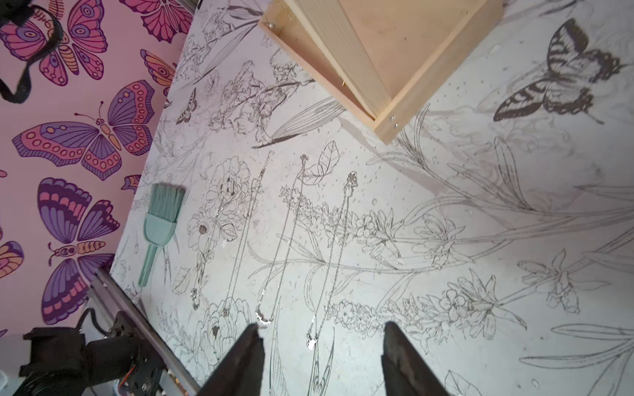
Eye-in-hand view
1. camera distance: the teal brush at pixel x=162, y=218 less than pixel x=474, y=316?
nope
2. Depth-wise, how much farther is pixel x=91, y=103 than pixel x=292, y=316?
29.8 cm
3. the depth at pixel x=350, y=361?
24.0 cm
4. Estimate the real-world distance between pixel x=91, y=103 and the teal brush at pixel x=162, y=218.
34.5 cm
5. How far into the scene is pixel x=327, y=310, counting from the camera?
26.5 cm
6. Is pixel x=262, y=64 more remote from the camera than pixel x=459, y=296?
yep
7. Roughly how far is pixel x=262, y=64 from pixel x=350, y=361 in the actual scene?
43.3 cm
